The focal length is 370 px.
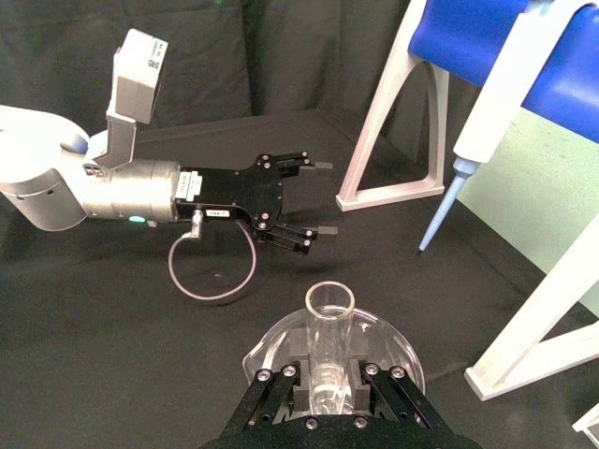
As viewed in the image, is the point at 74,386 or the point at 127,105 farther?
the point at 74,386

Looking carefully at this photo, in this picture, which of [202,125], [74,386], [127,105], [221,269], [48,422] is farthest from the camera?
[202,125]

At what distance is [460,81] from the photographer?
765 mm

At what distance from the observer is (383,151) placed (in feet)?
2.132

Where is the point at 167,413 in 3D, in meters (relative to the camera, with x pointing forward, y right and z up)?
(0.297, -0.107, -0.153)

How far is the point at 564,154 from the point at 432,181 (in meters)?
0.318

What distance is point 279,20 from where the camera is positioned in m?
0.666

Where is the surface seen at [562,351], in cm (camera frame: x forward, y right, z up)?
(33.2, 24.0, -11.5)

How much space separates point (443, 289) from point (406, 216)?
0.433ft

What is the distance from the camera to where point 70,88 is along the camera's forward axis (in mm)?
637

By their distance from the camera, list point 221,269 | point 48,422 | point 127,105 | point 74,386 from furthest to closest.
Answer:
point 221,269 > point 74,386 > point 48,422 > point 127,105

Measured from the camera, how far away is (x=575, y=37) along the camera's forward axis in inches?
9.61

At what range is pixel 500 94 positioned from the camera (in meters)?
0.262

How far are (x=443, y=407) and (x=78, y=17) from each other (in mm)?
724

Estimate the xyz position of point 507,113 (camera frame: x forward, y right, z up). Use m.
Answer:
(0.270, 0.154, 0.083)

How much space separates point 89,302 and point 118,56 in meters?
0.269

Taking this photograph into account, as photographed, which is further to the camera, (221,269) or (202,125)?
(202,125)

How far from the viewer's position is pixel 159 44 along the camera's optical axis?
0.229 m

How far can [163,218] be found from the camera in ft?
1.104

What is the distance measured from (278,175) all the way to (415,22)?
0.720 feet

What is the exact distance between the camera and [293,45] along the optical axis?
2.303 feet

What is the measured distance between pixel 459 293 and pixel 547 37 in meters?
0.257
